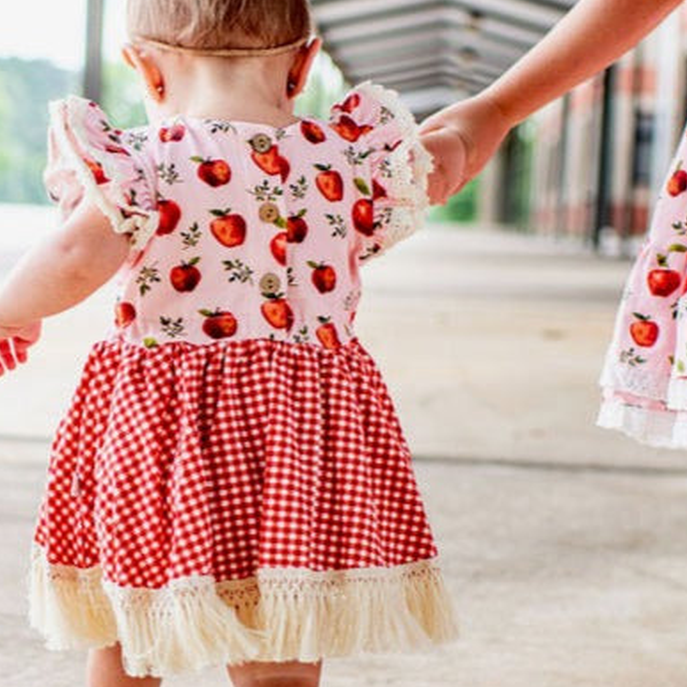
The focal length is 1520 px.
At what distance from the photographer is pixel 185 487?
1283 millimetres

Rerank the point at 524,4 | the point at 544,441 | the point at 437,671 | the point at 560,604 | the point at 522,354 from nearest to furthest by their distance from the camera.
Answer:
the point at 437,671 < the point at 560,604 < the point at 544,441 < the point at 522,354 < the point at 524,4

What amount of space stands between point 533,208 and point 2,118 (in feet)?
87.7

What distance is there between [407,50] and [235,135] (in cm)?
2458

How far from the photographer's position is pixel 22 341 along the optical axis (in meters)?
1.47

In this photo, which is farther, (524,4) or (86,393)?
(524,4)

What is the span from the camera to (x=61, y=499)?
1.38 m

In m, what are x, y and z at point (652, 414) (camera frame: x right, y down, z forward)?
(0.31, 0.07, 1.55)

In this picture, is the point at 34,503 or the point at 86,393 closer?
the point at 86,393

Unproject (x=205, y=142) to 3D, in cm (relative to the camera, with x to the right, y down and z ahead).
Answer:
(-12, -18, 136)

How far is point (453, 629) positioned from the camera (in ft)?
4.55

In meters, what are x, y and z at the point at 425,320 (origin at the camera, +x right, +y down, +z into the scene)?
(0.37, -0.10, 6.93)

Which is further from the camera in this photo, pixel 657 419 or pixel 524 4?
pixel 524 4

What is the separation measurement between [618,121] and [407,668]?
2994 centimetres

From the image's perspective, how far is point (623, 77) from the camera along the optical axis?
30.3 m

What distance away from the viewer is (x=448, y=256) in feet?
49.7

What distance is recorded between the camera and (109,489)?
1.31 metres

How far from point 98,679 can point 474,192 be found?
152ft

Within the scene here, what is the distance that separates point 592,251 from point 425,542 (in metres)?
18.5

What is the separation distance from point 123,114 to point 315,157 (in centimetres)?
1220

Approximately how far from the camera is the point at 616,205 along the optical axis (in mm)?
29611

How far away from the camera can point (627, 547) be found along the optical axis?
8.71ft

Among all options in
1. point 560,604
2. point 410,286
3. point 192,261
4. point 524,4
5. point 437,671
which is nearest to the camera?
point 192,261
